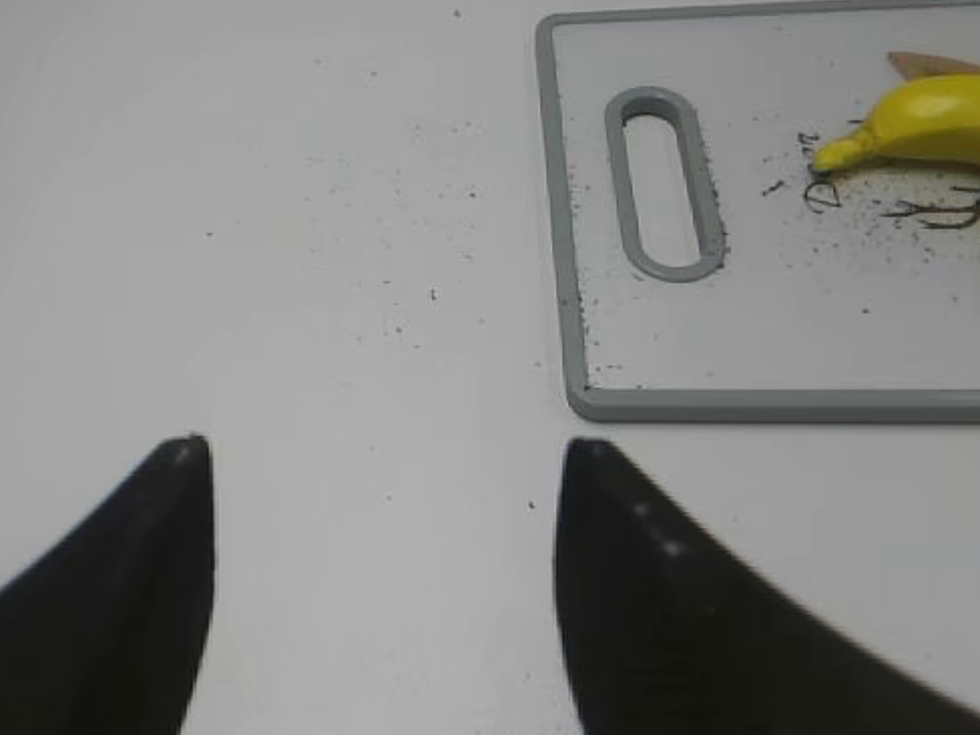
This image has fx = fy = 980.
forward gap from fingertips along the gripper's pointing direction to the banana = 294 mm
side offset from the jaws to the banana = 228 mm right
